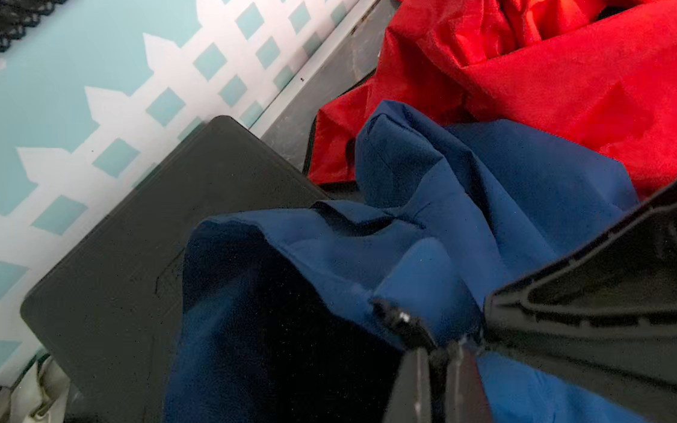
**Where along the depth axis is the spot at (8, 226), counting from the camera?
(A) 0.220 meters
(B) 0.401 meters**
B

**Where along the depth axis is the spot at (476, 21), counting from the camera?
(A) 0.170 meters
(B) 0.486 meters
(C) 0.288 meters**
C

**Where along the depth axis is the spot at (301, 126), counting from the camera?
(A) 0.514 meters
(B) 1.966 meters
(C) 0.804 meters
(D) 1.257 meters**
A

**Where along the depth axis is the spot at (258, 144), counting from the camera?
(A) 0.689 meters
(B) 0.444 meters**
B

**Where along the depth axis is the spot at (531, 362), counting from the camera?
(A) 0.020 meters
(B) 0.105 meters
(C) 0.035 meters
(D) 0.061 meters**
B

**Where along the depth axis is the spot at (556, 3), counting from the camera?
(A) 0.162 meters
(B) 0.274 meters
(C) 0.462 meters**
B

